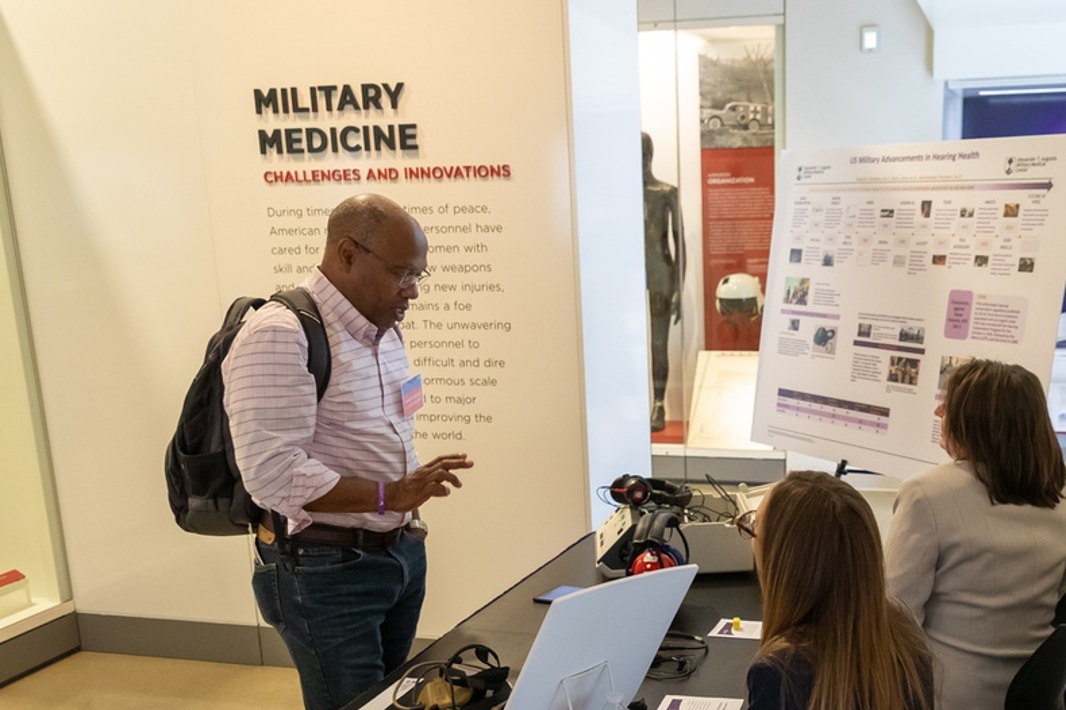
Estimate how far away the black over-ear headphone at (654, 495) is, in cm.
383.4
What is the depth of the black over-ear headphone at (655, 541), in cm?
341.4
